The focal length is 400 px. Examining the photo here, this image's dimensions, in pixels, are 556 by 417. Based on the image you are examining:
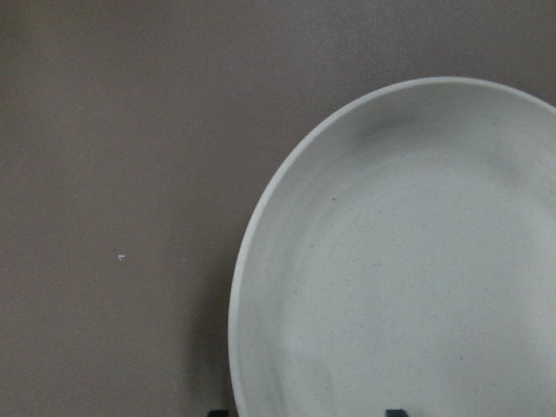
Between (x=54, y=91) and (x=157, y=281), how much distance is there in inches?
3.49

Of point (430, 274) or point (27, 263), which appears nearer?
point (27, 263)

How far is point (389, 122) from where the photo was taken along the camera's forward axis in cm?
17.0

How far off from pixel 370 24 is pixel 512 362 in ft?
0.555

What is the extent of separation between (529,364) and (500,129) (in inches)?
4.12

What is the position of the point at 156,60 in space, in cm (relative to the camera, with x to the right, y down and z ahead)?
(-5.3, -6.5, 17.5)

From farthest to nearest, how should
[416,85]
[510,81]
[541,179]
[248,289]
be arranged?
[510,81], [541,179], [416,85], [248,289]

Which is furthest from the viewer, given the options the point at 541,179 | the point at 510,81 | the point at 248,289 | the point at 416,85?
the point at 510,81

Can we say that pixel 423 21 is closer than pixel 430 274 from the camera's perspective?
No

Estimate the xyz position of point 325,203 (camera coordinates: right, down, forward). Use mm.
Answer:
(20, -3, 168)

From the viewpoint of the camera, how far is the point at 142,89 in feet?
0.563

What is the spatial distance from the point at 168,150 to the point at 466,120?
0.130 meters

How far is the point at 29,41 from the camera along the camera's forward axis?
16.6cm

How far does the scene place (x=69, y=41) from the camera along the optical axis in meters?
0.169

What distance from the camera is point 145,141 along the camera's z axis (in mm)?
168

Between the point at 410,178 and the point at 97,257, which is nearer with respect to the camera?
the point at 97,257

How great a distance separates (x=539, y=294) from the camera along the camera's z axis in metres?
0.185

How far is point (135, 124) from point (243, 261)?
77 millimetres

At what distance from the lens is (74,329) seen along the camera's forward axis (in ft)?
0.495

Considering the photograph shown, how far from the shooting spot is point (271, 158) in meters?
0.177

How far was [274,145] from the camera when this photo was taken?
0.584ft

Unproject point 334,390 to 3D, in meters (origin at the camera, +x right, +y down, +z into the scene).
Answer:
(0.022, 0.070, 0.158)
